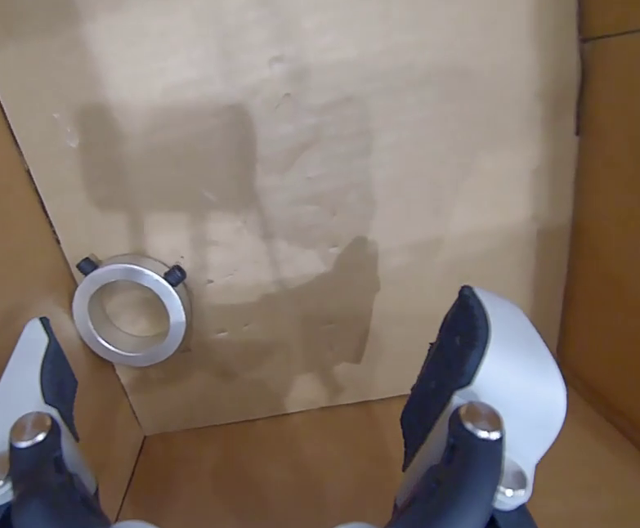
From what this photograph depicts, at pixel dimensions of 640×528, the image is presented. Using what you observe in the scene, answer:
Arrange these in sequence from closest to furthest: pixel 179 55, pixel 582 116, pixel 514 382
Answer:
pixel 514 382 < pixel 179 55 < pixel 582 116

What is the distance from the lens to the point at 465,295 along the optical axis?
0.334 feet

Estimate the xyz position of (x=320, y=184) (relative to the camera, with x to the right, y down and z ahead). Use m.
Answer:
(-0.002, -0.031, 0.158)

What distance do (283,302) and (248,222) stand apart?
0.039m

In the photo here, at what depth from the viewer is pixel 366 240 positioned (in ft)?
0.555

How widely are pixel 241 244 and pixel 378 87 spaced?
79 mm

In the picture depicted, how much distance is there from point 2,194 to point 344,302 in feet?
0.461

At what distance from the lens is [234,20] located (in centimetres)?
13.5

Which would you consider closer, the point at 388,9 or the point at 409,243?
the point at 388,9

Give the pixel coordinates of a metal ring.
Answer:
(86,316)

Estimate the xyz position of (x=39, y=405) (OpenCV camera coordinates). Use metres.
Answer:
(-0.063, 0.032, 0.076)

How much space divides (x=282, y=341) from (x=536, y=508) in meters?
0.116

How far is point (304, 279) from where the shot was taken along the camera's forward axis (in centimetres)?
17.1

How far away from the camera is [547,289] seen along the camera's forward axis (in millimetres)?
188

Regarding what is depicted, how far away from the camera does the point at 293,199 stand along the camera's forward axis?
15.9cm

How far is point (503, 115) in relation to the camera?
6.27 inches

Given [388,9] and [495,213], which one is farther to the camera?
[495,213]

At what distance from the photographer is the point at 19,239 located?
0.128 meters
